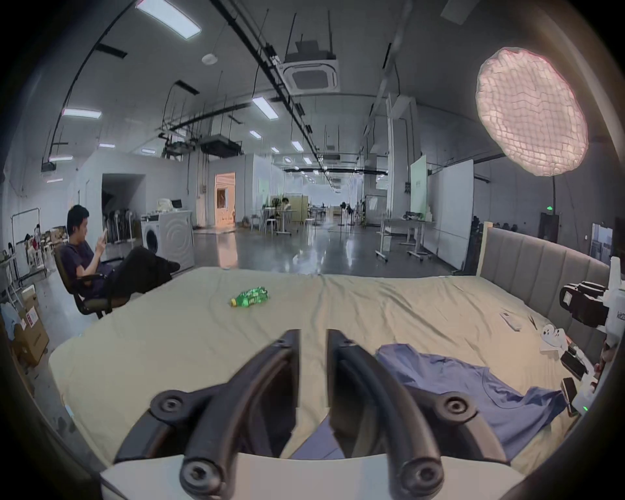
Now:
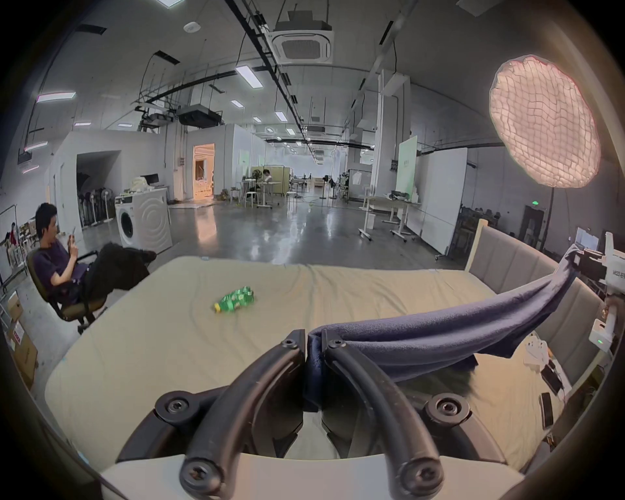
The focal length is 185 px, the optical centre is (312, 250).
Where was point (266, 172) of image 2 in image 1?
[285, 200]
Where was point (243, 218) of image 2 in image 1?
[264, 243]
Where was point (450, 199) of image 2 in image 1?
[461, 213]
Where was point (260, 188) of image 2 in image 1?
[279, 216]
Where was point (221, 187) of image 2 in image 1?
[242, 215]
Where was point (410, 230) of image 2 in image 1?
[426, 250]
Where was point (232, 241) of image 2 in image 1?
[252, 263]
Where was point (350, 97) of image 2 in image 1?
[361, 124]
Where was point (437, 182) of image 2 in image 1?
[448, 199]
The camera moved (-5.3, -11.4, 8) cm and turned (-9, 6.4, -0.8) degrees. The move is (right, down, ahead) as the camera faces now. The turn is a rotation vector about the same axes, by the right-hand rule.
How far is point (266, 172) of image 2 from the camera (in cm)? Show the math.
Match in image 1: (285, 200)
Lens distortion: too large to triangulate
Depth by eye ≈ 589.9 cm
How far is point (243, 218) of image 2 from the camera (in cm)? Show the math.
Match in image 1: (264, 243)
Lens distortion: small
Corrected for the turn = (264, 243) rotated by (9, -6.4, 0.8) degrees = (240, 212)
Disparity in y = 212 − 218 = -6 px, too small to triangulate
Depth by eye ≈ 403.7 cm
